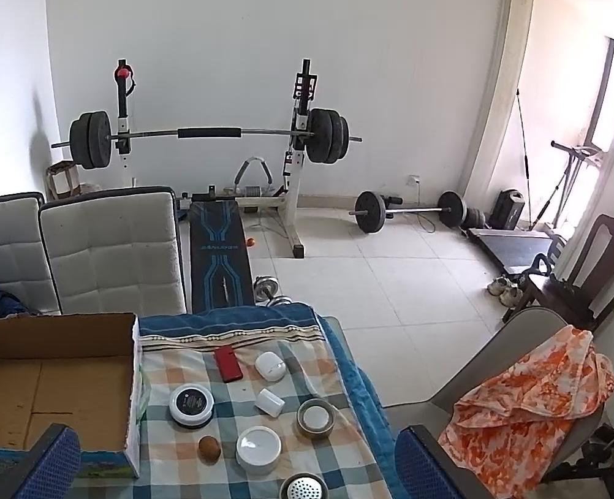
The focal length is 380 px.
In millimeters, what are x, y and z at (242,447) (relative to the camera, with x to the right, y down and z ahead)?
(-86, 284, 486)

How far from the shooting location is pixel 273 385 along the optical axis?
61.5cm

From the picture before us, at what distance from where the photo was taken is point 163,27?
69.92 inches

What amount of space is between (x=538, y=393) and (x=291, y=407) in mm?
576

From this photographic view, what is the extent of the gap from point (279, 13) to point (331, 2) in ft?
1.08

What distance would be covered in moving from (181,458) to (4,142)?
159.1cm

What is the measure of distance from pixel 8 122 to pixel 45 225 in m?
0.93

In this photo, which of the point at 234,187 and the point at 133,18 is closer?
the point at 133,18

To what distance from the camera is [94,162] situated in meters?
1.69

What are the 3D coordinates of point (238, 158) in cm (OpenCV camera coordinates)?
(-41.2, -58.5, 232.9)

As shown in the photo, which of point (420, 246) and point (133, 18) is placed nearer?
point (133, 18)

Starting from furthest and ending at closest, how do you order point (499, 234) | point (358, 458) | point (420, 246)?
1. point (499, 234)
2. point (420, 246)
3. point (358, 458)

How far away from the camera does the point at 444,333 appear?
6.286 feet

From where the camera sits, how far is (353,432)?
21.81 inches

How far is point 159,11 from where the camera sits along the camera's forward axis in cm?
171.4

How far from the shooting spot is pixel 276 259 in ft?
7.11

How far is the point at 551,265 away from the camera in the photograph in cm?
216.8

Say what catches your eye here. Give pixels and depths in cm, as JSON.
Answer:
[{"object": "red case", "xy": [228, 363], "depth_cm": 63.2}, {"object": "metal shaker lid", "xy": [303, 495], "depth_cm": 42.3}, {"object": "white jar", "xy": [259, 449], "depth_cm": 48.8}, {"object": "black-topped tin", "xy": [192, 405], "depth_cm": 53.6}, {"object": "brown ball", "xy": [208, 448], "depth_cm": 48.3}]
